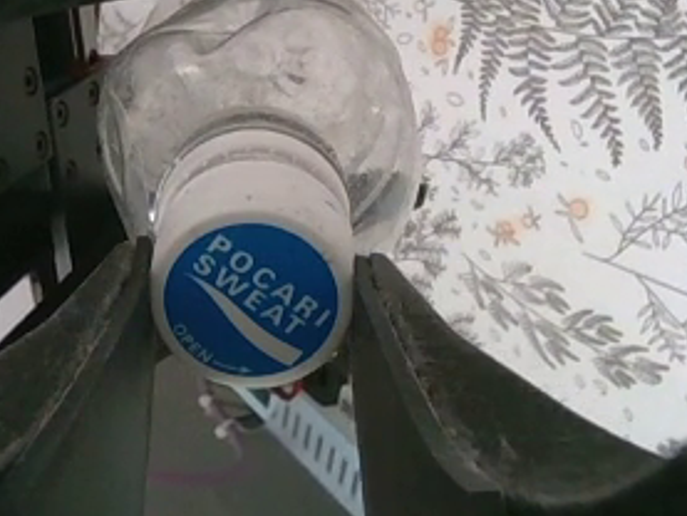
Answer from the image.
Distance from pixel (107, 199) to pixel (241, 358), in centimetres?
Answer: Looks like 11.7 cm.
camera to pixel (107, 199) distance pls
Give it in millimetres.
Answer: Its depth is about 242 mm.
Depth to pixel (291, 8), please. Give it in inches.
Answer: Pixel (291, 8) sits about 7.3 in away.
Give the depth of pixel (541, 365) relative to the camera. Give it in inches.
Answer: 17.5 in or so.
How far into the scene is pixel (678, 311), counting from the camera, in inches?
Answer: The depth is 15.3 in.
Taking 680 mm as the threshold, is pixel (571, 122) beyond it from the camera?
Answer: nope
